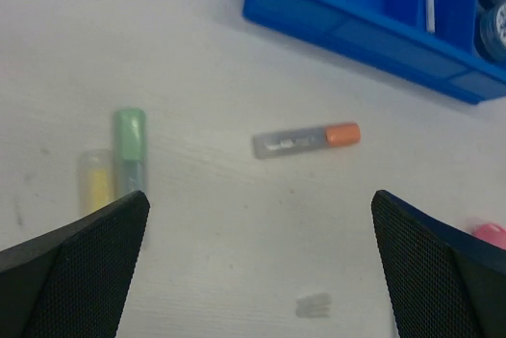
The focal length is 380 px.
- Would you say the yellow marker at (97,193) is left or right of the gripper? Answer in JSON.
- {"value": "left"}
- Is the green marker at (129,121) leftward or rightward of the gripper? Answer in JSON.
- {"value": "left"}
- How far is the green marker at (129,121) beyond where the jaws currently end, along the gripper axis (m)? Answer in JSON.
- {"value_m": 0.145}
- The yellow marker at (97,193) — how far ahead of the fingertips along the approach axis (m)? Answer in JSON.
- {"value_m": 0.094}
